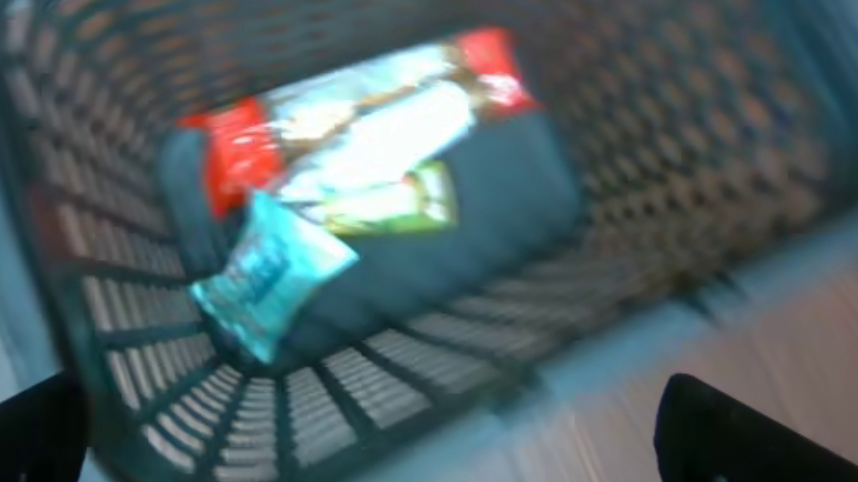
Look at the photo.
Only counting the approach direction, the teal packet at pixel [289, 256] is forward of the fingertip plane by 25.7 cm.
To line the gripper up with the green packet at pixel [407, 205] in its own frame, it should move 3.5 cm right and 11.4 cm down.
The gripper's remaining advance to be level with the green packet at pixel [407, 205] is 32.6 cm.
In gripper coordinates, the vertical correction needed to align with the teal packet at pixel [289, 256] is 12.1 cm down.
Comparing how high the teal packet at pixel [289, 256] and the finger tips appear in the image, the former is higher.
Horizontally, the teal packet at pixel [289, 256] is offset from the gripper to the left.
